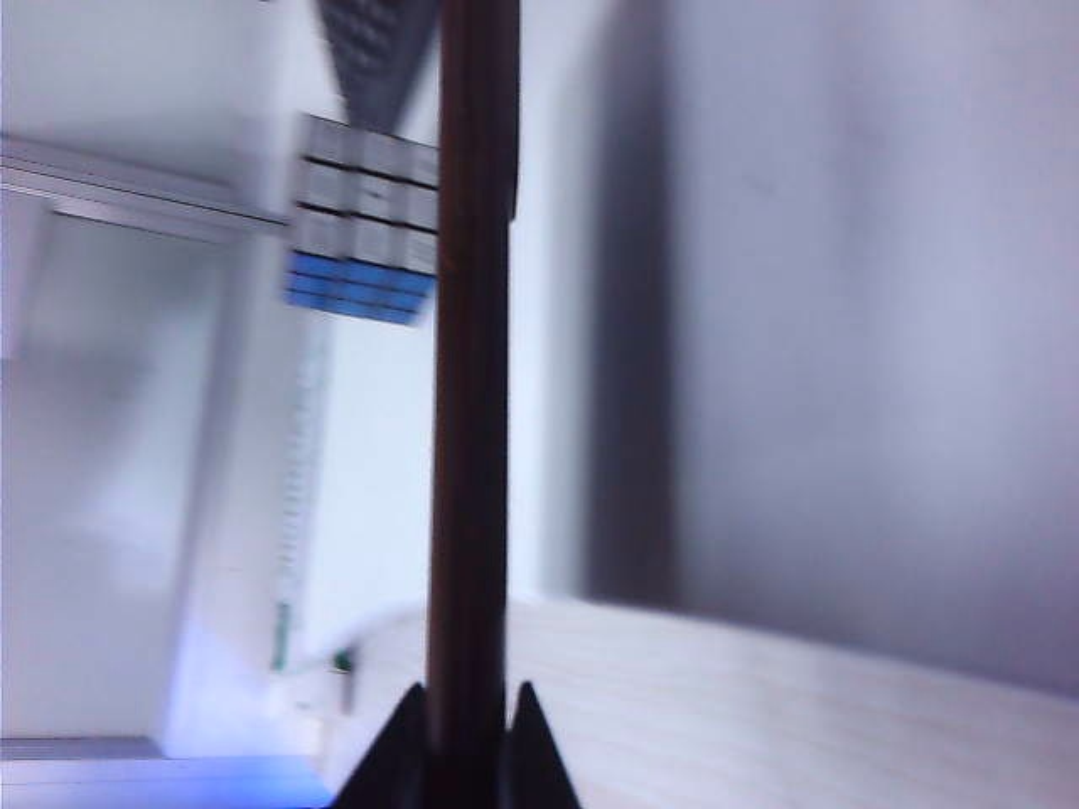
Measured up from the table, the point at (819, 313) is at 0 centimeters.
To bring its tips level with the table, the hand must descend 4 centimeters.
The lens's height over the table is 7 centimeters.
